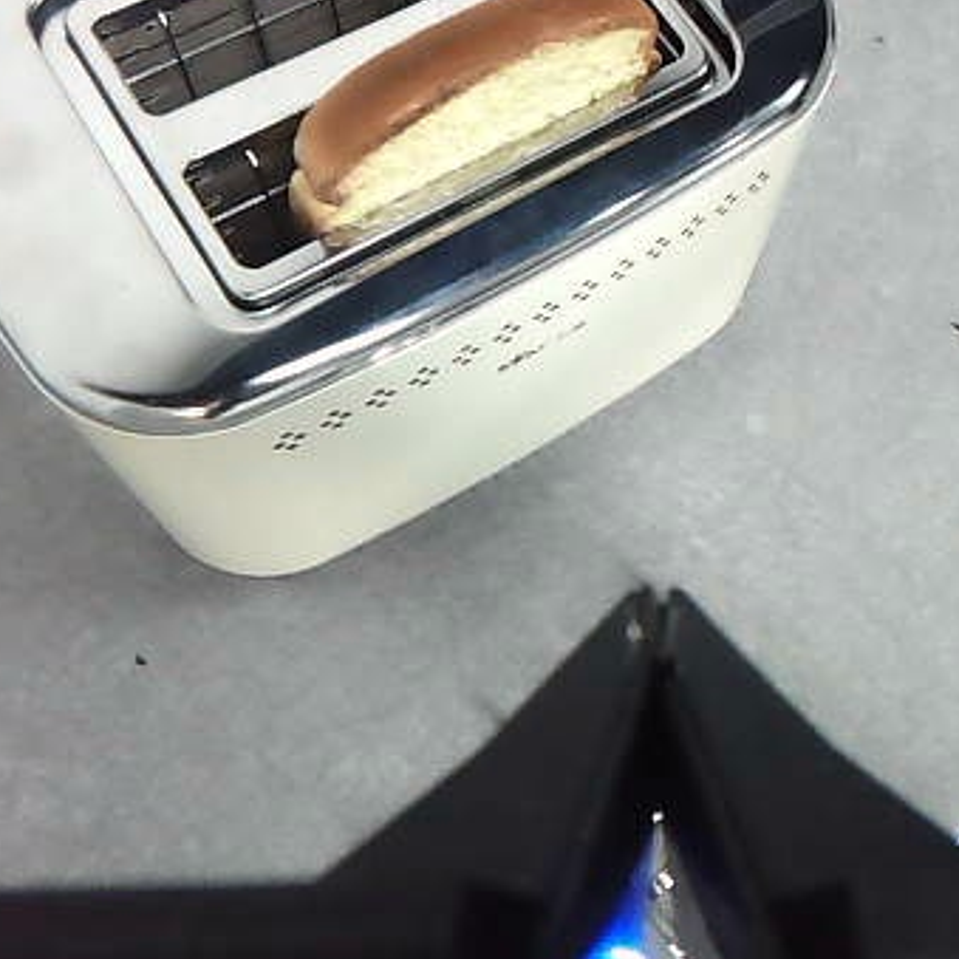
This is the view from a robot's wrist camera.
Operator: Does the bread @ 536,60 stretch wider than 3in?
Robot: no
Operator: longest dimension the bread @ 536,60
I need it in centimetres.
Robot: ~10.8cm
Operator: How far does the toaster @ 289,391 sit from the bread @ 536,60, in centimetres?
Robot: ~10.8cm
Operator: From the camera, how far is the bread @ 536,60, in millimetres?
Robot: ~341mm
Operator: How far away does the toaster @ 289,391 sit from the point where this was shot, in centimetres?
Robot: ~32.6cm
